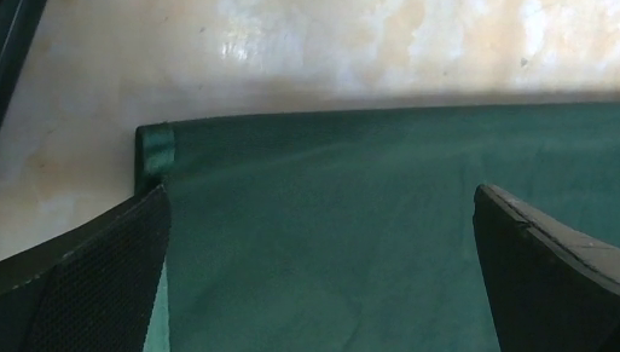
Prompt: What is the distance between the camera and point [203, 299]? Use centimeters.
Response: 17.7 centimeters

Prompt: Depth of point [419, 345] from the viewer? Use centimeters.
Response: 24.9 centimeters

Prompt: Please give distance of point [419, 345] from point [120, 1]. Use centimeters.
Response: 19.7 centimeters

Prompt: Which of the two, point [198, 351] or point [120, 1], is further from the camera?
Response: Point [198, 351]

Prompt: Which is more close to camera, point [271, 149] or point [504, 327]?
Response: Point [504, 327]

Prompt: In this picture, how far from the camera is point [500, 208]? Use centimeters.
Response: 12.7 centimeters

